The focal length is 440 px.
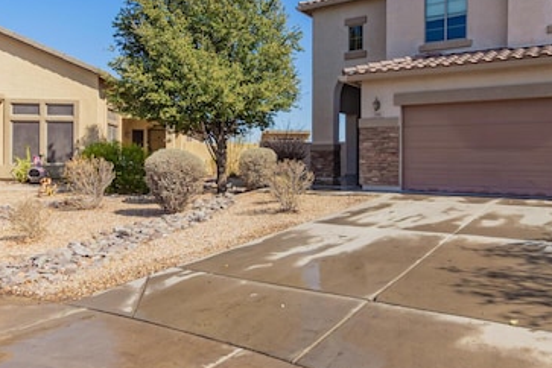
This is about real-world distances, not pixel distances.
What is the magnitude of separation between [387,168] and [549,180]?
14.4ft

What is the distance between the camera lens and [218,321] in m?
4.14

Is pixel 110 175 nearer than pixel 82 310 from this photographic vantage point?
No

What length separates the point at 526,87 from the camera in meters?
10.6

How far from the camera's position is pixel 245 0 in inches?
521

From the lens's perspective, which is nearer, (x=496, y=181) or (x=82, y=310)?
(x=82, y=310)

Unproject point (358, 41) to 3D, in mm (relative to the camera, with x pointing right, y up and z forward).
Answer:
(3218, 5538, 16521)

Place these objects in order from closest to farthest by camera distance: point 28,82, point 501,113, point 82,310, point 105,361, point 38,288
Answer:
point 105,361 < point 82,310 < point 38,288 < point 501,113 < point 28,82

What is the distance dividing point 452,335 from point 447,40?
12137mm

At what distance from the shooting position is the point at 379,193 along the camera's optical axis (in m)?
12.2

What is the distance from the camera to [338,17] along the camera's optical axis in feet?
55.3

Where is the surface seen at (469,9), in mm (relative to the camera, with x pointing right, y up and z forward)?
(6086, 5488, 12943)

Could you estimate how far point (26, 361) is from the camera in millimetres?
3633

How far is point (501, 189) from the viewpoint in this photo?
1119cm

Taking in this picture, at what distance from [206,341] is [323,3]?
618 inches

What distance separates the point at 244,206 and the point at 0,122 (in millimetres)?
13226

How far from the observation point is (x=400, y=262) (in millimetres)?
5534

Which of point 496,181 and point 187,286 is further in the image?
point 496,181

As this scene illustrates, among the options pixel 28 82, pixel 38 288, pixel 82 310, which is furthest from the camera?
pixel 28 82

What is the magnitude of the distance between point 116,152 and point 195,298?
11.2 m

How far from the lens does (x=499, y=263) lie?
204 inches

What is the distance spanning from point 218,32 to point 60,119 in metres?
9.30

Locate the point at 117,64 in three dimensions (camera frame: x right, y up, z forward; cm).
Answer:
(-452, 350, 1319)
